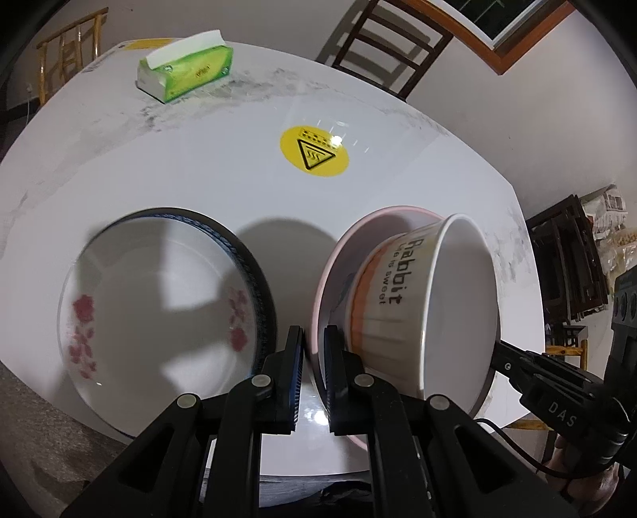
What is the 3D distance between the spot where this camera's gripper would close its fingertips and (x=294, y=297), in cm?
10.3

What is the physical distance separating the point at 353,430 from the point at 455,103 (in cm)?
139.2

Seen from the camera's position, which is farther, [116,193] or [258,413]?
[116,193]

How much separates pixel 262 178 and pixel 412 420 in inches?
10.43

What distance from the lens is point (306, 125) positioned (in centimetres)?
31.5

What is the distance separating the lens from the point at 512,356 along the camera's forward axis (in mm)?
120

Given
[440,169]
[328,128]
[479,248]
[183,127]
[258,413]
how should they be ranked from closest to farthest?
[258,413] < [479,248] < [183,127] < [328,128] < [440,169]

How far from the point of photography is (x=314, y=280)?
244mm

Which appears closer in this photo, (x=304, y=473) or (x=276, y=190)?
(x=304, y=473)

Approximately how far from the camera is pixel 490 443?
43 mm

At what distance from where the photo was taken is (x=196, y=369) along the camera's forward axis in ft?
0.564

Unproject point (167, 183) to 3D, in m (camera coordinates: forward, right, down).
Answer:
(0.217, -0.162, -0.094)

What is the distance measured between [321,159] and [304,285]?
0.173m

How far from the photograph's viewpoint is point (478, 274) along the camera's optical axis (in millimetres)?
141

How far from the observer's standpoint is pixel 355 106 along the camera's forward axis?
0.382 metres

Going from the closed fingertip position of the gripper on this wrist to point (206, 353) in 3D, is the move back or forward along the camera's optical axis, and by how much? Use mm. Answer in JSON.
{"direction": "forward", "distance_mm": 48}

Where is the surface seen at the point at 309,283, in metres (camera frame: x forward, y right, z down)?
(0.241, -0.008, 0.013)

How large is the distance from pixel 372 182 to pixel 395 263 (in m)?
0.257

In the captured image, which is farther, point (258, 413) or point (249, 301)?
point (249, 301)

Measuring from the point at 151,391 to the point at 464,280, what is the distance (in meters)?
0.254

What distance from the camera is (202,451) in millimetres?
53

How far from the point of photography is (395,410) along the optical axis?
0.061 metres

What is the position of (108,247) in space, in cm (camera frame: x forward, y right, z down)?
(14.5, -17.0, -1.9)

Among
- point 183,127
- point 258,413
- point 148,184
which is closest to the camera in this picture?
point 258,413

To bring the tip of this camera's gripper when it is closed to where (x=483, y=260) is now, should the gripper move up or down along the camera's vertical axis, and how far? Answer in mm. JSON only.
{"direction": "up", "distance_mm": 42}

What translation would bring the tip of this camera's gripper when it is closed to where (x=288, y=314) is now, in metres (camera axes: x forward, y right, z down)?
(0.093, -0.027, 0.006)

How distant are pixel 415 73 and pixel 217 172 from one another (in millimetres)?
986
